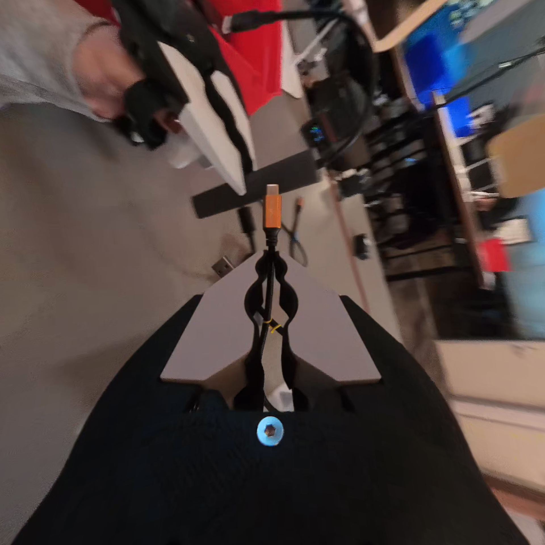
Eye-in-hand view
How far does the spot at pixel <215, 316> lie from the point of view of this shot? 0.086 m
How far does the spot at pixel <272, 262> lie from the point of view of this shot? 0.133 m
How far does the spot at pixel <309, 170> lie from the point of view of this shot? 0.152 m
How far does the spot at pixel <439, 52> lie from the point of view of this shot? 1.332 m
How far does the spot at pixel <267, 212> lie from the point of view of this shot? 0.140 m
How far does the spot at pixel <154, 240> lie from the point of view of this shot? 0.248 m
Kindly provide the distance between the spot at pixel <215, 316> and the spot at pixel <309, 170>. 0.116 m
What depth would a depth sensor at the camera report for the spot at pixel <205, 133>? 0.154 m
